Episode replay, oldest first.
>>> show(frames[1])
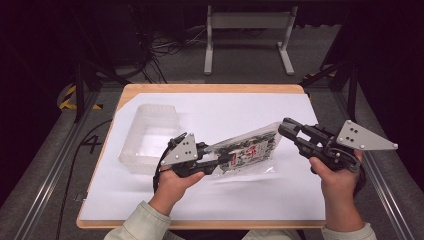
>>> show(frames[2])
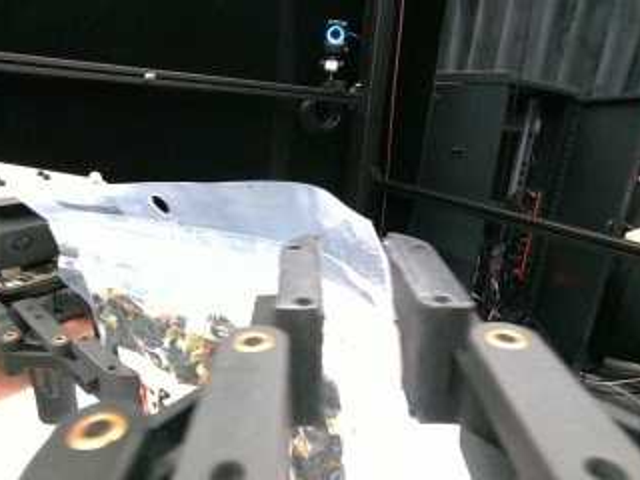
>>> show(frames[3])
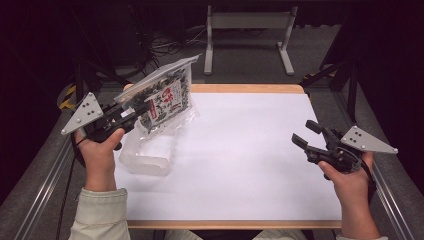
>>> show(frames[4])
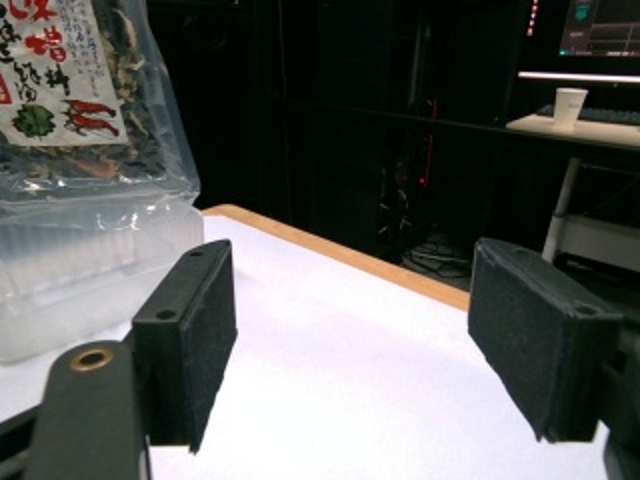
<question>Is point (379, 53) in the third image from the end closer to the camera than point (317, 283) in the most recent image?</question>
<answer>No.</answer>
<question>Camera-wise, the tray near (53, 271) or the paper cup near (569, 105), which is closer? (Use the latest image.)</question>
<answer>The tray.</answer>
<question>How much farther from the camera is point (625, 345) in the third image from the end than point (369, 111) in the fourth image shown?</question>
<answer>62 cm.</answer>
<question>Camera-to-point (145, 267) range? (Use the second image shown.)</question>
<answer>Around 18 cm.</answer>
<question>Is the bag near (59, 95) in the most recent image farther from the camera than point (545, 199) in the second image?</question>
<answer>No.</answer>
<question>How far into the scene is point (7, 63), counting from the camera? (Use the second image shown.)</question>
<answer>Around 92 cm.</answer>
